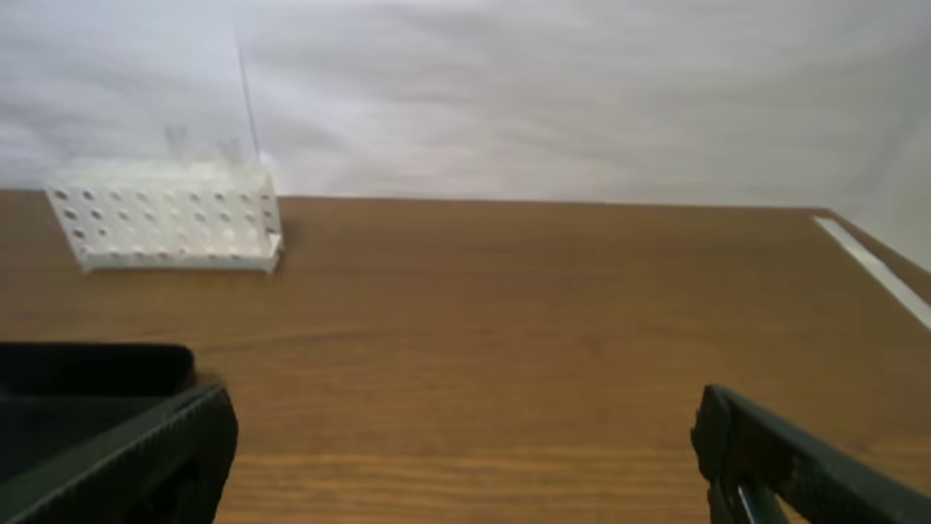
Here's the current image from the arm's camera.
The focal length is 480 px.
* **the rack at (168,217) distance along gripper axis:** 30 centimetres
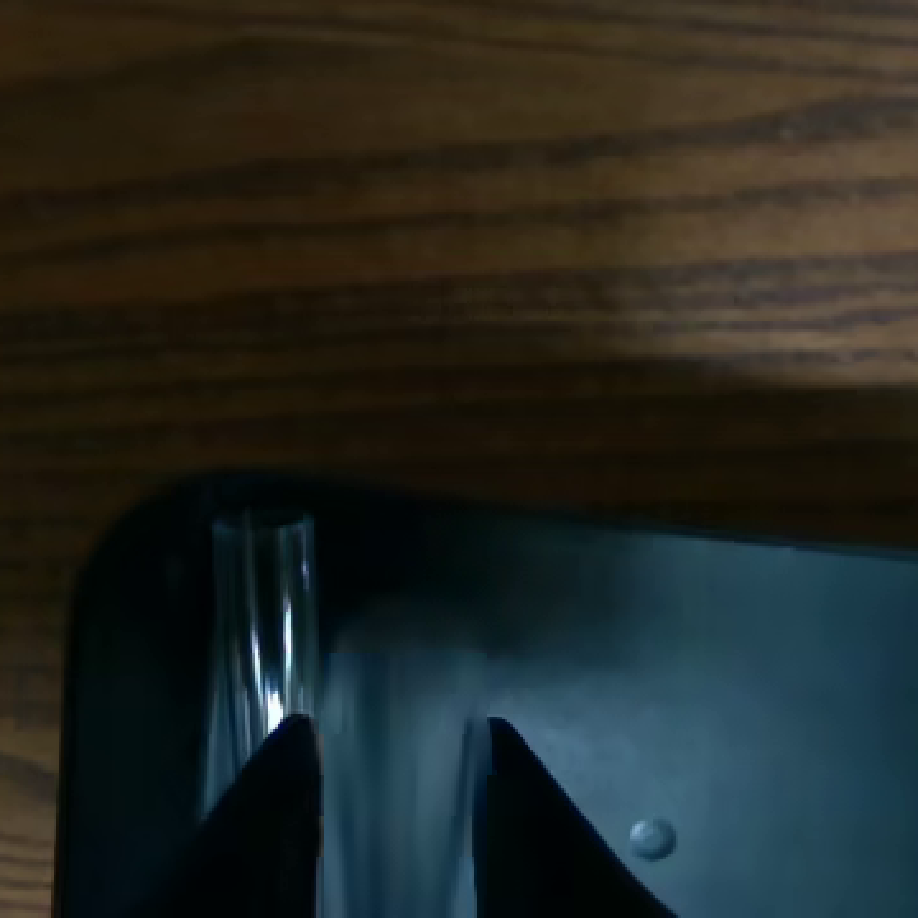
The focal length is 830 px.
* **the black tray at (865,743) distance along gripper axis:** 4 centimetres
